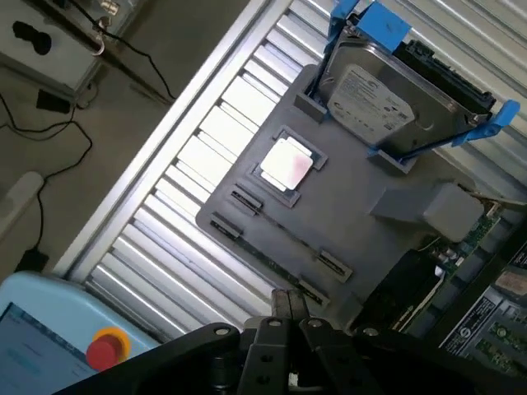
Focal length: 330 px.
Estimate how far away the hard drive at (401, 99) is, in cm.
22.4
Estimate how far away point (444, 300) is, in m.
0.34
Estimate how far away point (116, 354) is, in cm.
29.4
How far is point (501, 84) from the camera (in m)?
0.34
